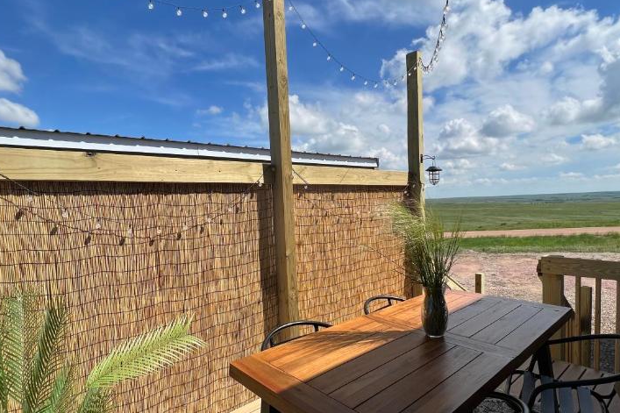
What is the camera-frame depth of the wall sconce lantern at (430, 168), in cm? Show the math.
Opposite edges: (429, 154), (437, 185)
True span across the view ≈ 33.2 cm
Apparent span = √((437 - 429)² + (185 - 154)²) = 32 px
Focal length ≈ 370 px
Distance from the camera = focal length × true span / apparent span = 370 × 33.2 / 32 = 383.9 cm
